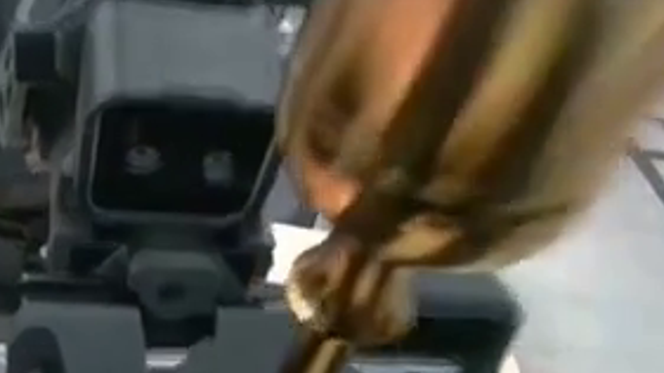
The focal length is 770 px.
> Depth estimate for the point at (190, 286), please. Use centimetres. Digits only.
18.0
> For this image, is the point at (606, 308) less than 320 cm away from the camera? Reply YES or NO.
YES
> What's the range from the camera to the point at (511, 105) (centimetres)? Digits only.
6.8
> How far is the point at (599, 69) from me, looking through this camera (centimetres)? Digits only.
6.6
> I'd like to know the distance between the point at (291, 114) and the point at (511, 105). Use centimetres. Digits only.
2.1
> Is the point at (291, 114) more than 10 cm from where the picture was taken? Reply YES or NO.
NO
